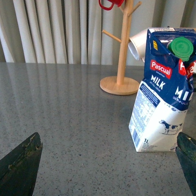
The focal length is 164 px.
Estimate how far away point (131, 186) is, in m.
0.234
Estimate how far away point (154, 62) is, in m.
0.248
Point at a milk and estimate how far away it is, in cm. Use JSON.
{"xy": [165, 94], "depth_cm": 23.1}
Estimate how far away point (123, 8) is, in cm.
41.3
